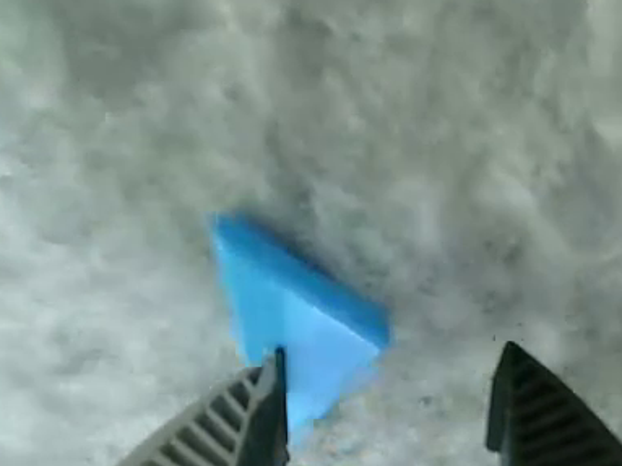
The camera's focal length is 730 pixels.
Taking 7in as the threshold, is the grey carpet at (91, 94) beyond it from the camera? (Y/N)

N

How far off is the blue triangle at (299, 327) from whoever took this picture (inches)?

4.5in

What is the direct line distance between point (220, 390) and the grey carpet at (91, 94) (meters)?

0.046m

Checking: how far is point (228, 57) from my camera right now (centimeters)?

10.4cm

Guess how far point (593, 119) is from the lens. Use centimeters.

10.7cm

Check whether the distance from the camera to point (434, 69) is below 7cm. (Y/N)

N

